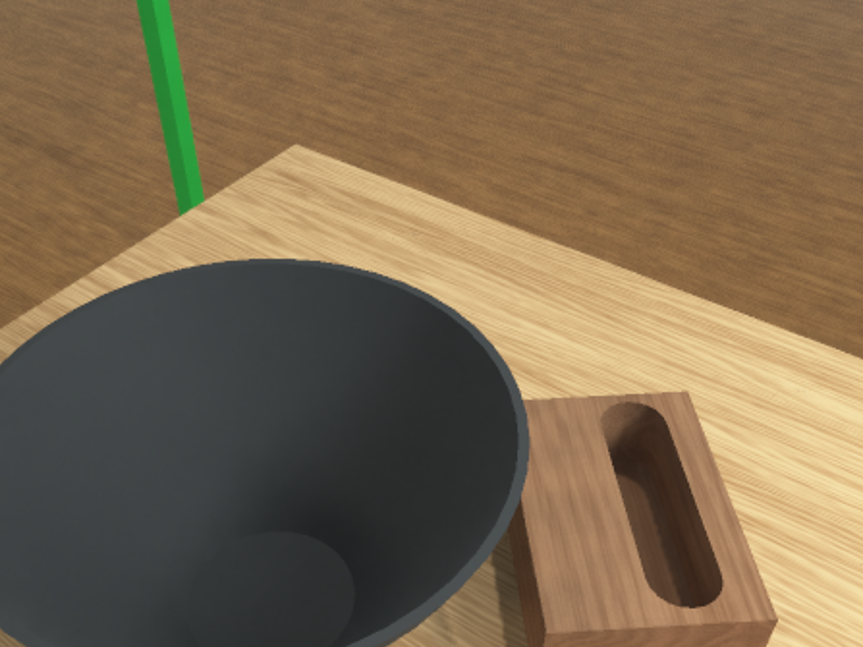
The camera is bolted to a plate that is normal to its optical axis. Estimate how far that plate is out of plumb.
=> 39°
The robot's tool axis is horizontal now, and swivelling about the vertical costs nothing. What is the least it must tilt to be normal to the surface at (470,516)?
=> 30°
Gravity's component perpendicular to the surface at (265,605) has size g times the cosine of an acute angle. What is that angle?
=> 0°
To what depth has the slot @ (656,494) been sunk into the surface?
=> 3.7 cm
